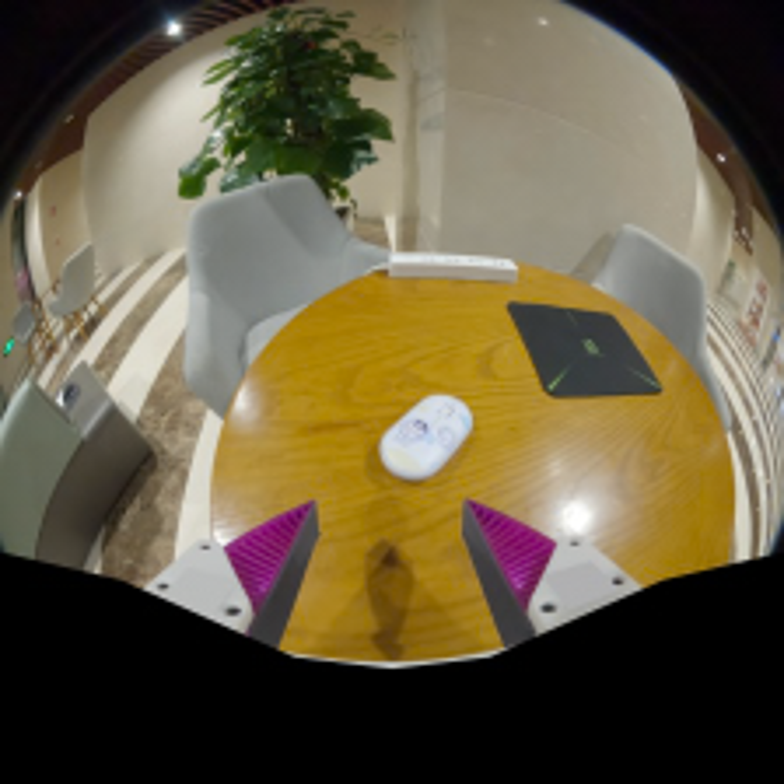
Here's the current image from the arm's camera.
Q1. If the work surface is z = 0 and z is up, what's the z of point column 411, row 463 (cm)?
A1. 2.2 centimeters

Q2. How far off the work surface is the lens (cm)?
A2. 25.4 centimeters

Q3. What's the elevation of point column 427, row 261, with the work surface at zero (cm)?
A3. 3.0 centimeters

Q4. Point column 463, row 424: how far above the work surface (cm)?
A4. 1.8 centimeters

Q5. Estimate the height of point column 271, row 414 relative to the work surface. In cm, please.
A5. 0.0 centimeters

